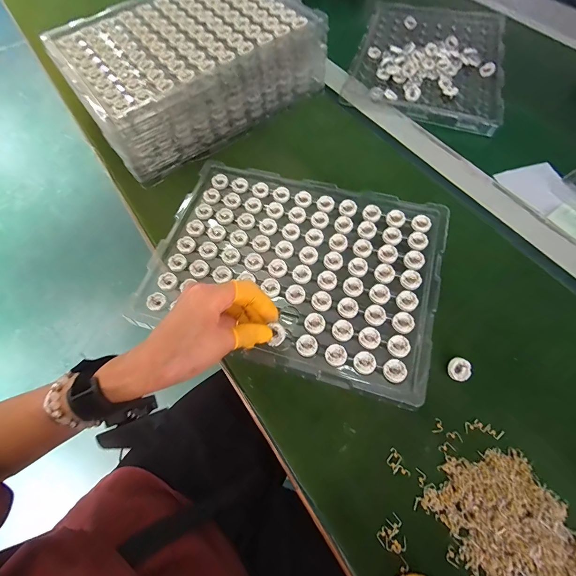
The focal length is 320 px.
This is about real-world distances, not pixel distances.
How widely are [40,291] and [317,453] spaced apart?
1311 mm

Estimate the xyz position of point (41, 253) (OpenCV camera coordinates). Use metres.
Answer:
(-0.983, -0.137, 1.259)

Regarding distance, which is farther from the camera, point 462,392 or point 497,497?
point 462,392

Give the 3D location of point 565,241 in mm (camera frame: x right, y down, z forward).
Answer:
(350, -58, 399)

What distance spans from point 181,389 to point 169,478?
0.452ft

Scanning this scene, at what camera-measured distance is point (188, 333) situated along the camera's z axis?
256 mm

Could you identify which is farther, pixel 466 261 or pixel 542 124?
pixel 542 124

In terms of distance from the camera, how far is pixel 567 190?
17.40 inches

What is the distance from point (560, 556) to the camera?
10.10 inches

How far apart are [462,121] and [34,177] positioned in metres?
1.811

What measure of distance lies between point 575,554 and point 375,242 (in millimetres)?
338

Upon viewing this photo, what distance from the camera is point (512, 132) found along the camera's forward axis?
955mm

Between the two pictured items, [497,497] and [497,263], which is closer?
[497,497]

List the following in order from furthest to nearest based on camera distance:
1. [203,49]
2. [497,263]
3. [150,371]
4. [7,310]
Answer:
[7,310]
[203,49]
[497,263]
[150,371]

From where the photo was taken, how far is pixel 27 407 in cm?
29.1

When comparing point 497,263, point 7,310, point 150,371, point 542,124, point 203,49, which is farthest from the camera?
point 7,310

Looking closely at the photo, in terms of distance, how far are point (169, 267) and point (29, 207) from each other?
144.0 centimetres

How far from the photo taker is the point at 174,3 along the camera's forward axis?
0.496 m

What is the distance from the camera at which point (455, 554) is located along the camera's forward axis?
10.71 inches

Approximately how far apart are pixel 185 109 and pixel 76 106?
27.8 cm

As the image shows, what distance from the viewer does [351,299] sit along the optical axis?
36.7 centimetres

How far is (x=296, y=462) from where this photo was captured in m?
0.313

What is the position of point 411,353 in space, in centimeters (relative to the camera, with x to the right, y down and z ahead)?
(13.2, 7.1, 33.9)
